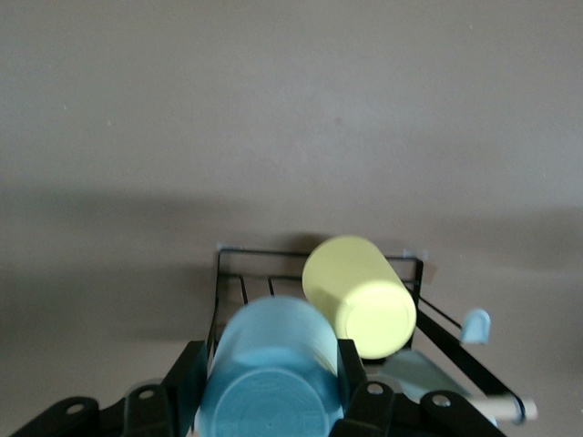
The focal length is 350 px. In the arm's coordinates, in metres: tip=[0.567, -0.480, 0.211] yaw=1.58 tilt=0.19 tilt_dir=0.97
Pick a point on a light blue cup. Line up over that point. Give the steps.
Light blue cup: at (271, 368)
Going straight down, the gripper lands at: (272, 355)
Error right in the image: about -0.003 m
Error up in the image: about 0.019 m (as if seen from straight overhead; perspective puts the point's pixel below the landing spot)
Image right, in the arm's axes = (cos(yaw), sin(yaw)) = (cos(1.58), sin(1.58)) = (-0.009, 1.000)
Image up, in the arm's axes = (-sin(yaw), cos(yaw)) = (-1.000, -0.009)
Move = error right * image right + error up * image up = -0.003 * (-0.009, 1.000) + 0.019 * (-1.000, -0.009) = (-0.019, -0.003) m
New position = tip + move = (0.567, -0.480) + (-0.019, -0.003) = (0.548, -0.483) m
Distance to move = sqrt((-0.019)^2 + (-0.003)^2) = 0.019 m
Lined up to begin with (within 0.02 m)? 0.019 < 0.02, so yes
